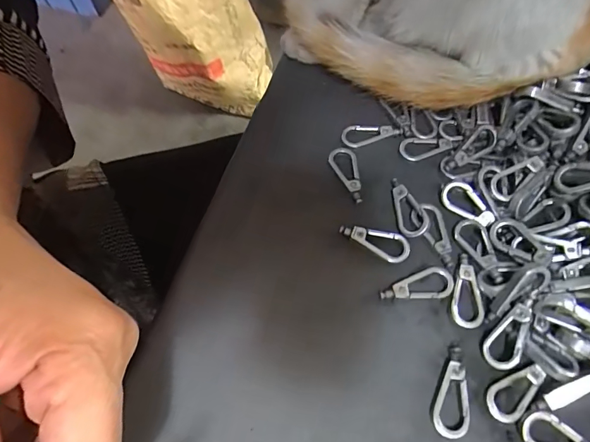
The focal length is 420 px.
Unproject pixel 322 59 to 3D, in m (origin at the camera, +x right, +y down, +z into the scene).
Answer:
(0.017, -0.100, 0.256)

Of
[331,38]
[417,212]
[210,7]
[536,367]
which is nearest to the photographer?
[536,367]

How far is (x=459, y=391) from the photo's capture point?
17.9cm

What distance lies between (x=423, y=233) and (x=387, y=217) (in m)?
0.020

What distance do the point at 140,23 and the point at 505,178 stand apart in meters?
0.951

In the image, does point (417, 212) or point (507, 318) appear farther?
point (417, 212)

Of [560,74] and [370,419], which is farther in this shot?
[560,74]

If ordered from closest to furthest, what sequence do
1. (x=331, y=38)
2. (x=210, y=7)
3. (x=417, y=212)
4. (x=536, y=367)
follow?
1. (x=536, y=367)
2. (x=417, y=212)
3. (x=331, y=38)
4. (x=210, y=7)

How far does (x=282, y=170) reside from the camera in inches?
9.30

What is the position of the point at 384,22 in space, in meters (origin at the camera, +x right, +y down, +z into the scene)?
(0.053, -0.117, 0.241)

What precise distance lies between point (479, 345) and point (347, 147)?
0.414 feet

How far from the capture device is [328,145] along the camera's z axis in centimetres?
24.0

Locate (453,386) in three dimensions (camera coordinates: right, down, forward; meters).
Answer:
(0.071, 0.074, 0.180)

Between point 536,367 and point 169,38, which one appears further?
point 169,38

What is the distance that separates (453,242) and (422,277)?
0.027 metres

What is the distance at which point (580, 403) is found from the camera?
0.567ft

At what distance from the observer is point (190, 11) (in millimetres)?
914

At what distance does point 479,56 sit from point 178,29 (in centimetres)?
87.0

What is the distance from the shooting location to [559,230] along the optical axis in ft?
0.659

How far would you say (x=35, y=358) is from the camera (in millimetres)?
129

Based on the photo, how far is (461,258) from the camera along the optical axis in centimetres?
20.6

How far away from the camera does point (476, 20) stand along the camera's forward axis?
19.5 centimetres

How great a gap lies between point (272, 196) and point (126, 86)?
1289mm
